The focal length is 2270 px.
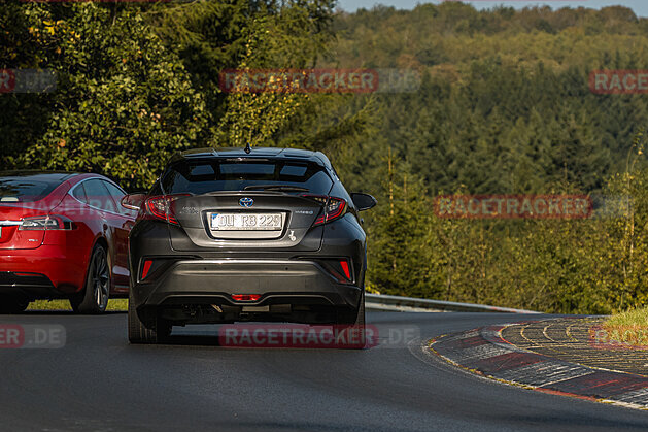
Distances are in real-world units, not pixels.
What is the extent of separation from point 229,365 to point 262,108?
167ft

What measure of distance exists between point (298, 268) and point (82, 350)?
2.50 metres

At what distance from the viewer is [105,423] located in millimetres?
13428

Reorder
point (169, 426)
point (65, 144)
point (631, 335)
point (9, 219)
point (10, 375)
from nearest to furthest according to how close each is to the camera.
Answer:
point (169, 426)
point (10, 375)
point (631, 335)
point (9, 219)
point (65, 144)

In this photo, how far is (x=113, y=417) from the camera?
13888mm

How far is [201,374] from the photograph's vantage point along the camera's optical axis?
17881 mm

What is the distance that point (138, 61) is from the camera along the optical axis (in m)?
51.4

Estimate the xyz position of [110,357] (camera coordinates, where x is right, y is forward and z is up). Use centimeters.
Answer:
(-187, 1991, -124)

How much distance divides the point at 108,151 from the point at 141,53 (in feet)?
8.09

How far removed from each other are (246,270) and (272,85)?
5237 cm

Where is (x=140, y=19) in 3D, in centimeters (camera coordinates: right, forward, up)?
(-417, 5169, 447)

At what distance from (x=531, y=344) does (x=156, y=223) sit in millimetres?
3606

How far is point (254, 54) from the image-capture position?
76.3 m

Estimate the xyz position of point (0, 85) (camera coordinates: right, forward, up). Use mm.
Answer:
(-6575, 46232, 2659)

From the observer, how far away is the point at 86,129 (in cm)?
4851

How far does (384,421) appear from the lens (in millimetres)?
13750

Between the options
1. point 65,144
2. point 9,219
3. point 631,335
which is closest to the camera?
point 631,335

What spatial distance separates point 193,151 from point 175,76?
30293mm

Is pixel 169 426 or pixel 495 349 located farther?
pixel 495 349

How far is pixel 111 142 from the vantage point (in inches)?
1979

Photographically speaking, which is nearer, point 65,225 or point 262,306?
point 262,306

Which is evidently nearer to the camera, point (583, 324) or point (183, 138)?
point (583, 324)

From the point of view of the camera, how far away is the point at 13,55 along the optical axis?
167 feet
